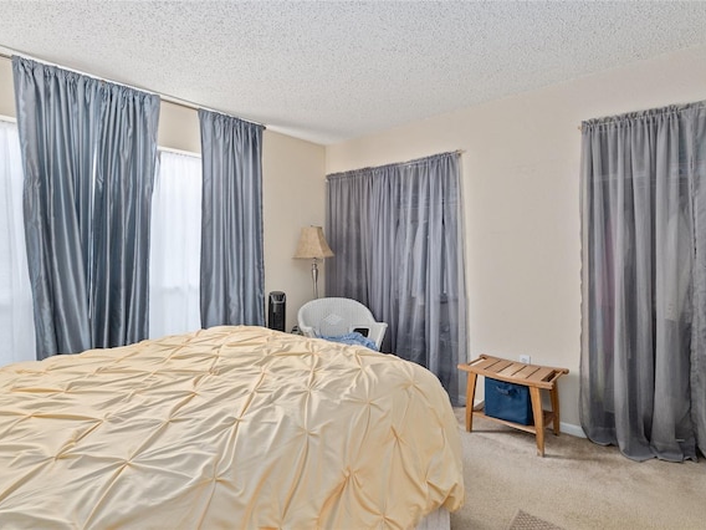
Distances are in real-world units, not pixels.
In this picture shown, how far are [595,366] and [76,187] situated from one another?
372cm

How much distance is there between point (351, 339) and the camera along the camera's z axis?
3.43 metres

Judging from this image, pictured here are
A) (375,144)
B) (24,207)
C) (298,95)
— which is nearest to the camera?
(24,207)

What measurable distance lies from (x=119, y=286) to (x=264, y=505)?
7.64 feet

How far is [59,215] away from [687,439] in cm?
418

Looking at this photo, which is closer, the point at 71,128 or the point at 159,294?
the point at 71,128

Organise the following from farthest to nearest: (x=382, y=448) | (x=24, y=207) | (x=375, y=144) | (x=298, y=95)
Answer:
1. (x=375, y=144)
2. (x=298, y=95)
3. (x=24, y=207)
4. (x=382, y=448)

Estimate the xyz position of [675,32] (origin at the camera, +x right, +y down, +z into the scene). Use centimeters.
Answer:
(184, -132, 223)

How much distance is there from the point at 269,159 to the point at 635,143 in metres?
3.02

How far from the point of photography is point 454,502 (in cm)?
159

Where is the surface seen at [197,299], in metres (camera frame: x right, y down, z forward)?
(-1.36, 0.30, 3.38)

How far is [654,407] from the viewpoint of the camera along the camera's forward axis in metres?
2.45

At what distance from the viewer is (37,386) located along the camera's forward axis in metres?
1.52

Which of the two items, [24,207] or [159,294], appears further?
[159,294]

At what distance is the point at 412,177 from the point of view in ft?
12.1

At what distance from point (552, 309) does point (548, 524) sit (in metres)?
1.51

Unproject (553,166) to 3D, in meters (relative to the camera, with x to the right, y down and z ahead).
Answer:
(1.49, -0.73, 2.90)

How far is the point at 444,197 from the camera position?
348 centimetres

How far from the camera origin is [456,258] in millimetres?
3398

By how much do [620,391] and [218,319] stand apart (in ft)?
10.0

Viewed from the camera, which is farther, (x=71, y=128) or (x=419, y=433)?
(x=71, y=128)

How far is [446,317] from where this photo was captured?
11.5 feet

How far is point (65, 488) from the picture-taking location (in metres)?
0.89
